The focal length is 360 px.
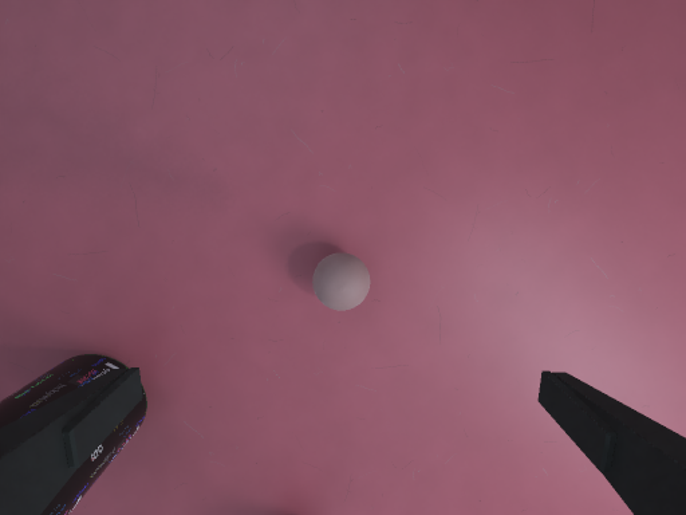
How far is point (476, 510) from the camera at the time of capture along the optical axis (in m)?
0.268

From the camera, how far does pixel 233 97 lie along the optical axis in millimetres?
212

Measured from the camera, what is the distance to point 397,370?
24.6 cm

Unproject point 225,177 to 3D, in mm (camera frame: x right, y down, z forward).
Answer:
(-71, -48, 220)

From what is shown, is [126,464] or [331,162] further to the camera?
[126,464]

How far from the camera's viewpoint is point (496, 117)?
0.217m

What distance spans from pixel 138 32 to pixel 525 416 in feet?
1.121

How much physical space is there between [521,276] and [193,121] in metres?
0.224

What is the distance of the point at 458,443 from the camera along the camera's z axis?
25.7 centimetres

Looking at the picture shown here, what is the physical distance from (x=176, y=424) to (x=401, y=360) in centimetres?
16.0

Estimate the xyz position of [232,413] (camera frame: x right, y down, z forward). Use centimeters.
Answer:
(-7.5, 10.7, 24.9)

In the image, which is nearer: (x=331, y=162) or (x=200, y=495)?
(x=331, y=162)

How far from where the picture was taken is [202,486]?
0.259 meters

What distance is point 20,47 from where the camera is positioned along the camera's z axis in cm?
20.5

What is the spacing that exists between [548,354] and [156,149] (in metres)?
0.282

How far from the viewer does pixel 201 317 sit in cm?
23.6

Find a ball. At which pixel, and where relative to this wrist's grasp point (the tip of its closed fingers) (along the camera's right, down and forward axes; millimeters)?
[340,280], offset (-1, -18, 111)

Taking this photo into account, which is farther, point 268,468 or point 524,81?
point 268,468
